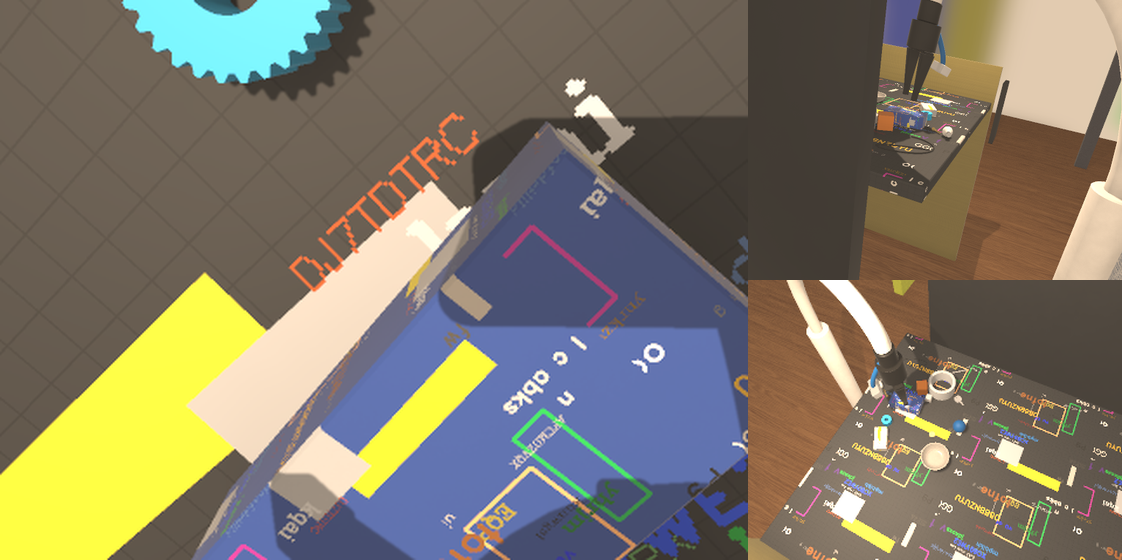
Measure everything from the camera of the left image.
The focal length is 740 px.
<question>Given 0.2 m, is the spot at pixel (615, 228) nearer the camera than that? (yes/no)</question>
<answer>Yes.</answer>
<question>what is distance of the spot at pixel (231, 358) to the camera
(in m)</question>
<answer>Approx. 0.162 m.</answer>
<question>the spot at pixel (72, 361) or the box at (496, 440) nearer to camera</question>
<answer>The box at (496, 440).</answer>
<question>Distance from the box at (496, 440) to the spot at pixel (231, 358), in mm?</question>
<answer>Approx. 66 mm.</answer>
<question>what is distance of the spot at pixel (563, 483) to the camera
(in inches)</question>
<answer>Approx. 4.8 in.</answer>
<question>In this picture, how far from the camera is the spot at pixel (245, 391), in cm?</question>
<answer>Approx. 16.4 cm.</answer>
